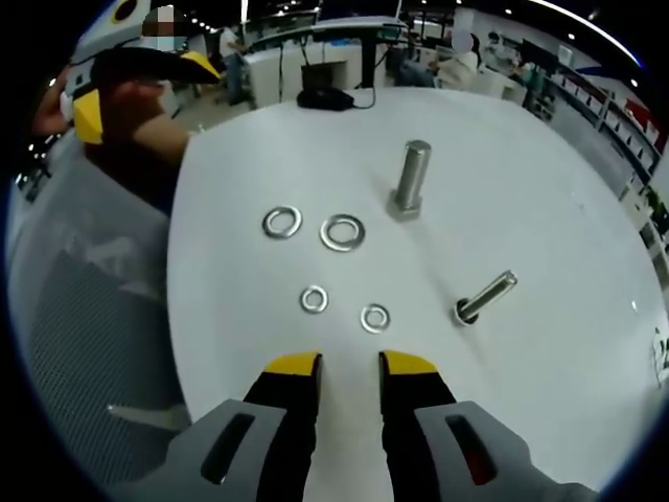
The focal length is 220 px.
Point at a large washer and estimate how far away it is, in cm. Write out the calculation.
Pixel: (344, 233)
Edge pixels: (319, 233), (364, 233)
Size in the image = 364 − 319 = 45 px
Real size ≈ 3.6 cm
Depth = focal length × real size ÷ size in the image = 220 × 3.6 ÷ 45 = 17.6 cm
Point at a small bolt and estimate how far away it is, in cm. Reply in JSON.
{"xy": [483, 298], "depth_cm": 10.9}
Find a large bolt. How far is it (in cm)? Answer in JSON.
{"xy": [410, 178], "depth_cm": 15.4}
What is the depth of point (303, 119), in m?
0.31
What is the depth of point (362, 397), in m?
0.11
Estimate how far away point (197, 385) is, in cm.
11.2
